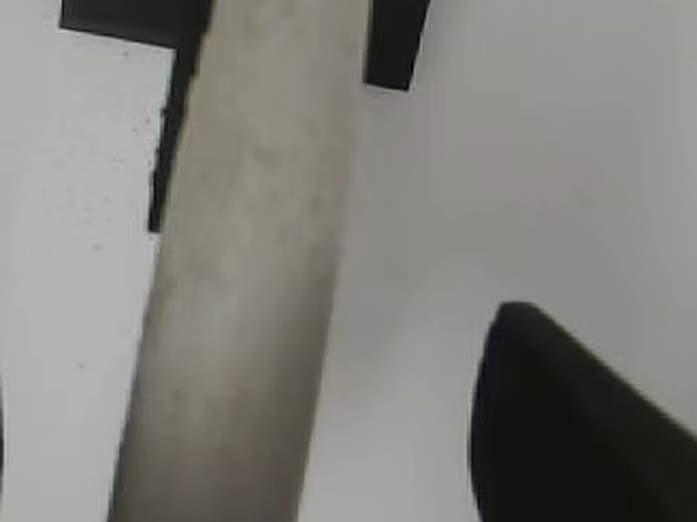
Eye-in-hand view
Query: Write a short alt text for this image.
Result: A blurry close-up of a beige-grey strip and black shapes against a whitish background.
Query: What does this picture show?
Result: A long, greyish-beige strip runs across a pale surface, with black angular shapes behind it at the top and a dark tapered shape at the lower right.
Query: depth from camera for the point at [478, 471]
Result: 12.4 centimeters
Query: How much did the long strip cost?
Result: Can't tell from the photo
